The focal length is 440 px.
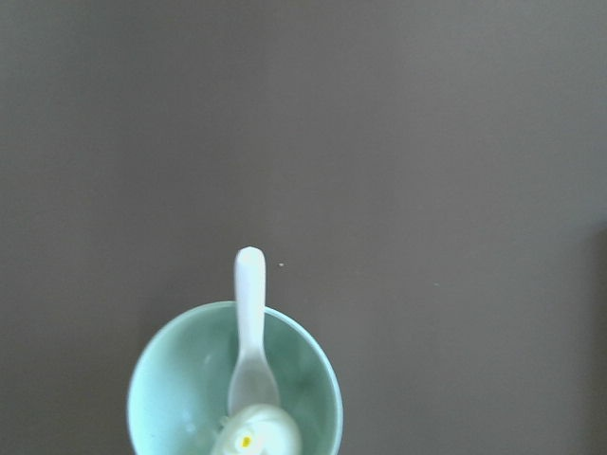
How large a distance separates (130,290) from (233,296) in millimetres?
82

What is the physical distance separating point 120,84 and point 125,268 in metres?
0.146

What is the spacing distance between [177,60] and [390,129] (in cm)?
17.3

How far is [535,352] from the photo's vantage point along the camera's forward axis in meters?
0.296

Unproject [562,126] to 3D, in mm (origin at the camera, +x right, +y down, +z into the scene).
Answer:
(177, -68, 301)

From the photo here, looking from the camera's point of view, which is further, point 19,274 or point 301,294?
point 19,274

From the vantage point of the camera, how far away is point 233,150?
0.332m

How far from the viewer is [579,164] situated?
298 mm

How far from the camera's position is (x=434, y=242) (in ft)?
1.013

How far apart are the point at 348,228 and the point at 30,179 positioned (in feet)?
0.851

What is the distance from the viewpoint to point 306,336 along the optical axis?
0.261m

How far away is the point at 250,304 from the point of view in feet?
0.871

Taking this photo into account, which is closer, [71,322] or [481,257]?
[481,257]

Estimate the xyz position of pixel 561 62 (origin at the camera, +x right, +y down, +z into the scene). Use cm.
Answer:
(17.8, -11.4, 30.3)

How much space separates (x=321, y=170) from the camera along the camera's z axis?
322 mm

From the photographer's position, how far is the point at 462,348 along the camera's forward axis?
0.303 m

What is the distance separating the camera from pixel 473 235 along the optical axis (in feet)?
1.002

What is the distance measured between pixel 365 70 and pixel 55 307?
0.301m

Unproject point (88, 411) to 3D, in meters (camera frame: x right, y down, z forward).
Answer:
(-0.167, 0.144, 0.338)

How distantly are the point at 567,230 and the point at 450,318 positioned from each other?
9.9 cm
